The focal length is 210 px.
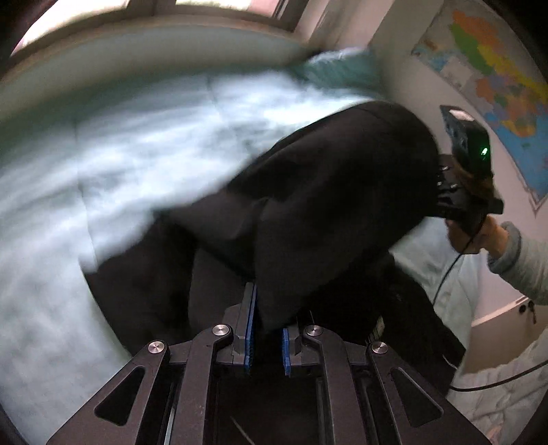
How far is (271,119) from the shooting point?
1.726 feet

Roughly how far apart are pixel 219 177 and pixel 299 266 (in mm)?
343

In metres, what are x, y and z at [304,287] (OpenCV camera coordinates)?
(0.015, 0.023, 0.088)

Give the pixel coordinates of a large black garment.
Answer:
[325,191]

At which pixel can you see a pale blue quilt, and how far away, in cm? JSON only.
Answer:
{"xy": [102, 170], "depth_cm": 29.2}

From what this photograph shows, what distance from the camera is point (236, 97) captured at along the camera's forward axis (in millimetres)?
509

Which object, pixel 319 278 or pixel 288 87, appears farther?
pixel 288 87

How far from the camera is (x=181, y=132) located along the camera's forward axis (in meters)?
0.408

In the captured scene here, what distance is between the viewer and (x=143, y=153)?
1.141ft

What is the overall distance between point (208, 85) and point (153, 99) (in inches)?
6.59

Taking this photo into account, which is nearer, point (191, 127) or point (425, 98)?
point (191, 127)

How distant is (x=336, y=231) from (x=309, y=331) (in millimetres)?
44

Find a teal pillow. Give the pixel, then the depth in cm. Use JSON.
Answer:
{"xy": [338, 68], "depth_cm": 61.2}

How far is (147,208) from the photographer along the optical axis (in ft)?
1.003

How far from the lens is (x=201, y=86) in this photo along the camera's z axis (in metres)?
0.466

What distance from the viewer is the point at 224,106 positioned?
485 millimetres

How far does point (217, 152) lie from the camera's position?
0.422 metres

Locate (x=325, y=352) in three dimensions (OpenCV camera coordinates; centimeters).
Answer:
(1.9, 4.1, 6.4)

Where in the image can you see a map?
(496, 81)

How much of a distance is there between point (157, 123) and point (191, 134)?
0.092m

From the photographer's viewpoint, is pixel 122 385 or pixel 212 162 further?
pixel 212 162
